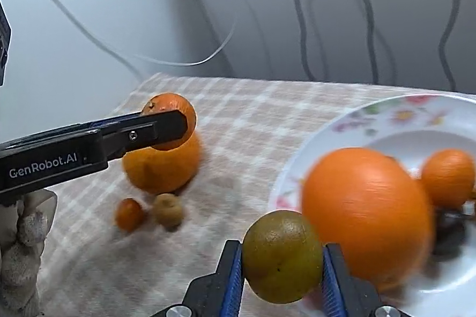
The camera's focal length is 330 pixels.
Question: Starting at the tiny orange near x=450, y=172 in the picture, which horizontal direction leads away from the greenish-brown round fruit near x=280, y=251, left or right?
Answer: right

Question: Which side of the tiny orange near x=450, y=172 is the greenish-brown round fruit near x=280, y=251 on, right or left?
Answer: left

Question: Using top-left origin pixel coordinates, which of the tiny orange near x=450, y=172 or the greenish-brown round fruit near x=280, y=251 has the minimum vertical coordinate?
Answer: the tiny orange

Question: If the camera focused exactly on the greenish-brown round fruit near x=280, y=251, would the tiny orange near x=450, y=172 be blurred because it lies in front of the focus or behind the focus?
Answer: behind the focus

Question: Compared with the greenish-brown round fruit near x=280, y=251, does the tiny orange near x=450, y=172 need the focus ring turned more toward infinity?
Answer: yes

